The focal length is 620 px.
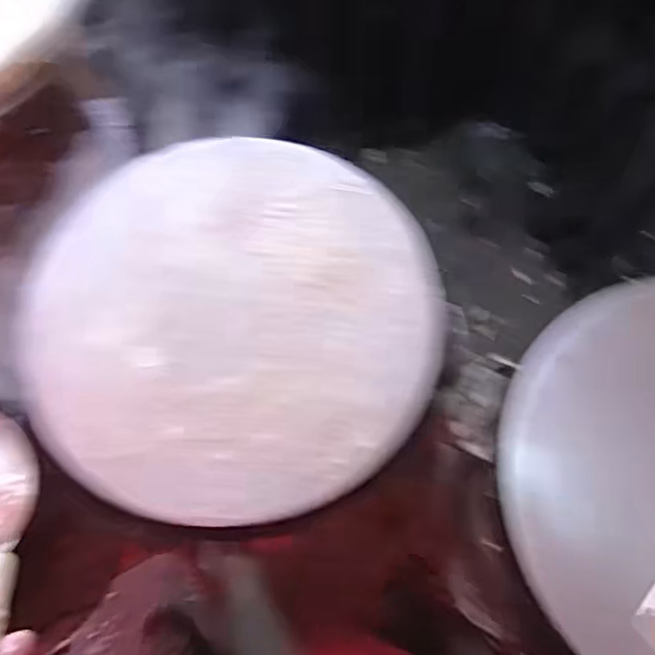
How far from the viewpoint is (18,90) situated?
64.6cm

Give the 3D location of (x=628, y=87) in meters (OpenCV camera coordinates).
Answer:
(0.628, -0.500, 1.274)

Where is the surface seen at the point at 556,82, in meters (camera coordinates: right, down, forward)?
(0.550, -0.587, 1.467)

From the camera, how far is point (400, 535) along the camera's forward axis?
1052mm

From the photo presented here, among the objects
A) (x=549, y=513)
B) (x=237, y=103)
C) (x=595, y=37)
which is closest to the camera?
(x=549, y=513)

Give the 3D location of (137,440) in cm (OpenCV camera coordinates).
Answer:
(-16.9, 10.0, 55.5)

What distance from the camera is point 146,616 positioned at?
4.039 ft

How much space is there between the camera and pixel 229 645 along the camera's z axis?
1.226 meters

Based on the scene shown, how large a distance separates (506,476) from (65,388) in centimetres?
38.7

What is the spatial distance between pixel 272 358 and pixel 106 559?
20.81 inches

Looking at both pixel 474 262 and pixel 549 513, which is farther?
pixel 474 262

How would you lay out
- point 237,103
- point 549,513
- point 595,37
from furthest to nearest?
point 595,37 → point 237,103 → point 549,513

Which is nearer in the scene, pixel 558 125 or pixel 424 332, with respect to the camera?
pixel 424 332

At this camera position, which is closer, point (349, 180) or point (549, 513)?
point (549, 513)

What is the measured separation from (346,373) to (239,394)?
0.099m

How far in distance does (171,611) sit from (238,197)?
3.107ft

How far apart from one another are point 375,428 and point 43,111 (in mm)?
567

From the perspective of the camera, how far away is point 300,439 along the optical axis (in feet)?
1.790

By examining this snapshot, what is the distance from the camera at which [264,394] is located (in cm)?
55.8

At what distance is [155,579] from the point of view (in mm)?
1249

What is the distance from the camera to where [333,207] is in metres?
0.588

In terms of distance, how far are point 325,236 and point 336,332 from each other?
0.302 ft

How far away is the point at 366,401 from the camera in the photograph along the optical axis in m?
0.547
